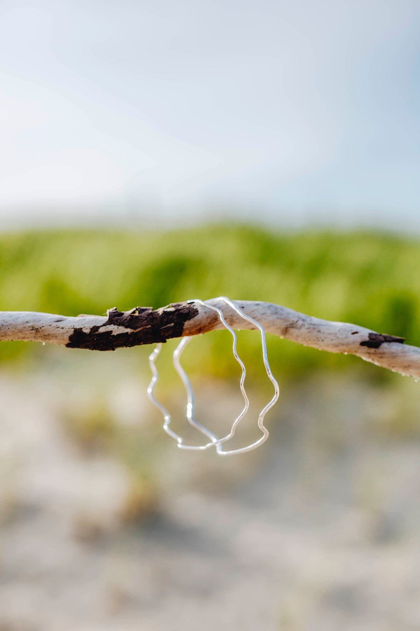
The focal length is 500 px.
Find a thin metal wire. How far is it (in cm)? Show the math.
Location: (191, 392)
Edges: (206, 448), (223, 296)
Size in the image = √((223 - 206)² + (448 - 296)²) = 153 px
Actual size ≈ 5.4 cm
Depth = focal length · actual size / size in the image = 500 · 5.4 / 153 = 17.6 cm
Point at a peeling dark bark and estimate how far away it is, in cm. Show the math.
Location: (135, 327)
Edges: (66, 344), (197, 313)
Size in the image = √((197 - 66)² + (344 - 313)²) = 135 px
Actual size ≈ 4.1 cm
Depth = focal length · actual size / size in the image = 500 · 4.1 / 135 = 15.2 cm
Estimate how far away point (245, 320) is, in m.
0.156
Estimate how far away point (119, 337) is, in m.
0.150
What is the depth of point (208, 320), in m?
0.156
